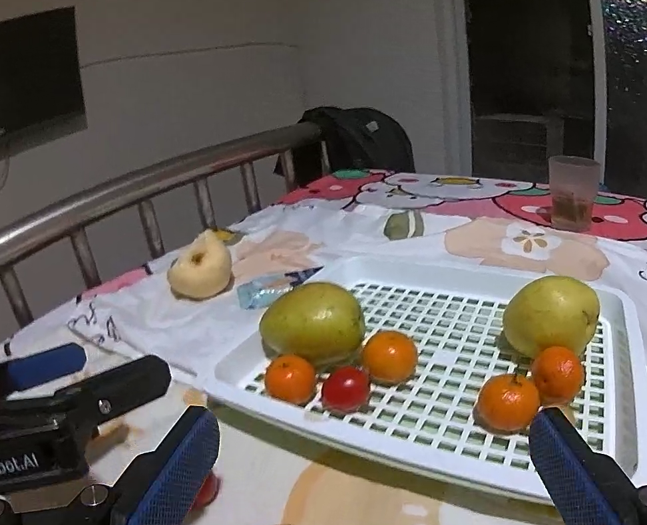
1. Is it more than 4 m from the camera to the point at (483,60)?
nope
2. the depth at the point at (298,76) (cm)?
roughly 238.0 cm
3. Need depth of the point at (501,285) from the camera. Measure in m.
roughly 0.375 m
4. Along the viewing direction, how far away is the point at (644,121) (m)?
roughly 1.415 m
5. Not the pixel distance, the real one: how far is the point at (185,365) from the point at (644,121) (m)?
roughly 2.094 m
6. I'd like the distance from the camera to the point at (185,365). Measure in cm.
roughly 34.2 cm
